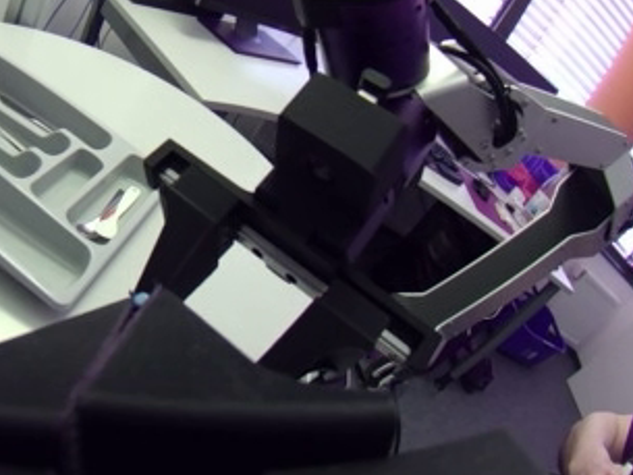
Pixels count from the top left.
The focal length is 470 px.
The distance between the lens and the spot at <245, 241> is 21.8 centimeters.
The distance between the lens and the spot at <546, 50> is 233.8 centimeters.
The distance between the lens and the spot at <468, 183> is 174.1 centimeters.
The distance between the lens and the spot at <167, 216> is 19.6 centimeters.
